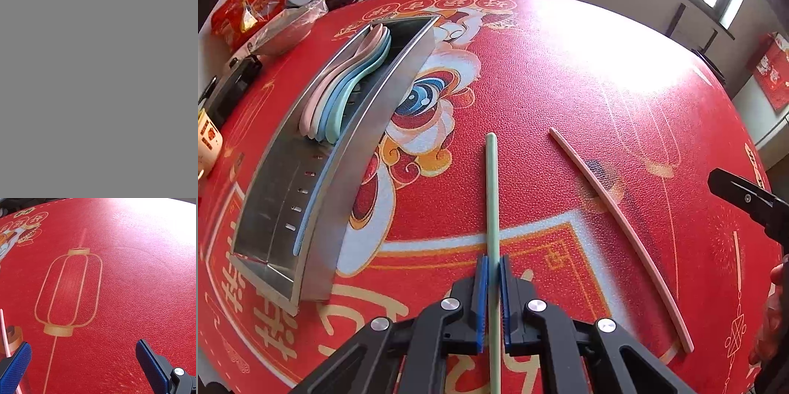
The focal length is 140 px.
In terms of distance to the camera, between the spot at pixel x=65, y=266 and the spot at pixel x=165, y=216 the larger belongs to the spot at pixel x=165, y=216.
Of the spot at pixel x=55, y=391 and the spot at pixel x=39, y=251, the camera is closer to the spot at pixel x=55, y=391.
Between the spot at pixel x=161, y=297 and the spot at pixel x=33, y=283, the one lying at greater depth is the spot at pixel x=33, y=283.
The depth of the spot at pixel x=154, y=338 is 149 millimetres.
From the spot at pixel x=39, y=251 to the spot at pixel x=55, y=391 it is 248 millimetres.
